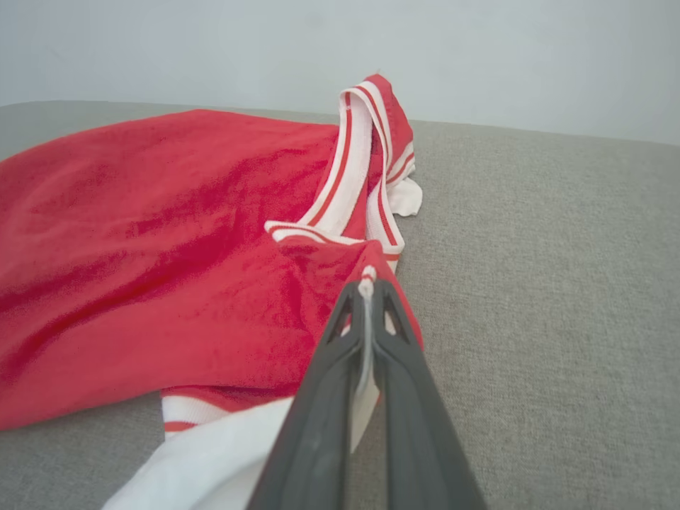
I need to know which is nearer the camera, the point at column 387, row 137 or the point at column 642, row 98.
point at column 387, row 137
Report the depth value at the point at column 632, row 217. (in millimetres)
229
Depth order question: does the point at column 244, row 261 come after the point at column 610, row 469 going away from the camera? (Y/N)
Y.
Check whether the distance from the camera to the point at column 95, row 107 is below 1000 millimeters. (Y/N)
Y.
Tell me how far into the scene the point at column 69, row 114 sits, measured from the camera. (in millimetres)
444
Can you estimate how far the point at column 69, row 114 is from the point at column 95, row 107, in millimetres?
32
